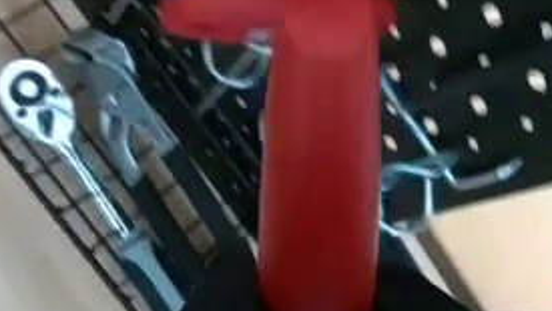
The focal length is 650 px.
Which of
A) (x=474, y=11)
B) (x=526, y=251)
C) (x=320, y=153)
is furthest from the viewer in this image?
(x=526, y=251)

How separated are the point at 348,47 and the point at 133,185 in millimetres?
321

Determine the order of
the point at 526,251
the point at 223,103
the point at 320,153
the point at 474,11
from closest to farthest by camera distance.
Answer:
1. the point at 320,153
2. the point at 474,11
3. the point at 223,103
4. the point at 526,251

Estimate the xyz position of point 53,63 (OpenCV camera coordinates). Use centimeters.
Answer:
(-13.0, -5.4, 37.7)

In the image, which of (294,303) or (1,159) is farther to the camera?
(1,159)

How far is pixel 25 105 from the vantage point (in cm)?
35.9

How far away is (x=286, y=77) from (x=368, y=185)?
0.64 inches

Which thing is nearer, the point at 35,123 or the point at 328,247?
the point at 328,247

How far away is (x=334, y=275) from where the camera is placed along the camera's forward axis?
0.264 ft

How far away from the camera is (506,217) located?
56.4 cm

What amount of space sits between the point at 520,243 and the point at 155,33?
378 millimetres

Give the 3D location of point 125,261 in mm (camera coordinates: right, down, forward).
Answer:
(-86, 61, 368)

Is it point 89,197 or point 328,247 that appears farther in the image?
point 89,197

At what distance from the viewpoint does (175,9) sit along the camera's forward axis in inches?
7.47

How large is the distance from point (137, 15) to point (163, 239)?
0.129 m

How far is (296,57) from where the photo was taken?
74 millimetres

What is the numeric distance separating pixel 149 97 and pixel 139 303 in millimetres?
128

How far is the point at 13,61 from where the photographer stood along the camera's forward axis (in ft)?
1.302

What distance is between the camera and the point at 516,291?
55.1cm

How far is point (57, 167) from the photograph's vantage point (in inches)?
15.03

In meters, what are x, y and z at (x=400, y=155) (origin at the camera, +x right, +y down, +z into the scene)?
(0.049, 0.000, 0.257)

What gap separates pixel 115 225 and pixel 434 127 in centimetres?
20.4

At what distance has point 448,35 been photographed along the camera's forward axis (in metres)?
0.216
